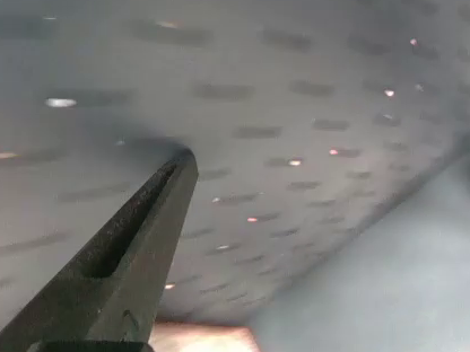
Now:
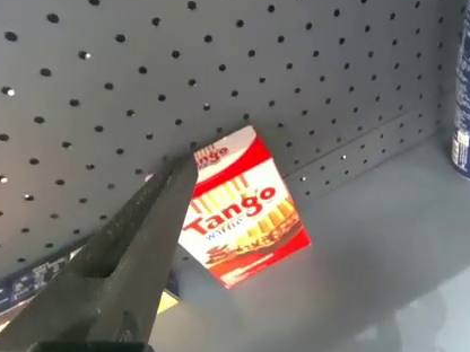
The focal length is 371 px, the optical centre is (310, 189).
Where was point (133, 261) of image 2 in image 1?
on the gripper
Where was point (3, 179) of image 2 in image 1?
out of view
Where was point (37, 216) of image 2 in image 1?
out of view
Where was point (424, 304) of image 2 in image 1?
out of view
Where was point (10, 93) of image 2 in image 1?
out of view
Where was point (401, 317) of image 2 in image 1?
out of view
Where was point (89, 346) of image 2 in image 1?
on the gripper
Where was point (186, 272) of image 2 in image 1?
out of view
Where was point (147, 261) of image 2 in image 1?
on the gripper
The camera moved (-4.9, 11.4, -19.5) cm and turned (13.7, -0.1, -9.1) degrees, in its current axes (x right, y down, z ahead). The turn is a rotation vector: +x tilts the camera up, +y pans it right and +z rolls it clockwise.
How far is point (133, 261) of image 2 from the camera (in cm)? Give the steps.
In image 1: it moves with the camera, so can't triangulate
Depth by eye ≈ 7.9 cm
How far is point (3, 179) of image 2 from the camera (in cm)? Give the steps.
In image 1: out of view, so can't triangulate
Depth by eye ≈ 26.2 cm
